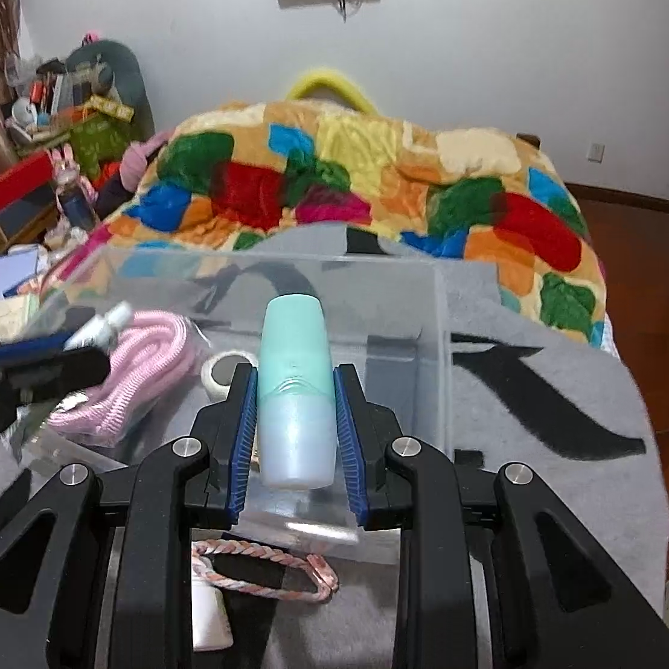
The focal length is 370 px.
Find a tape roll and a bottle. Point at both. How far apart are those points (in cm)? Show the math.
Tape roll: pixel (219, 368), depth ≈ 22.8 cm
Bottle: pixel (296, 386), depth ≈ 11.1 cm
Gap across the image ≈ 5.1 cm
Depth gap = 22.8 − 11.1 = 11.7 cm
Total distance = √(gap across the image² + depth gap²) = √(5.1² + 11.7²) = 12.8 cm
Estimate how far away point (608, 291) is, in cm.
97.0
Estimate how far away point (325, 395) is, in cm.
11.1
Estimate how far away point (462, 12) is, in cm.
107.0
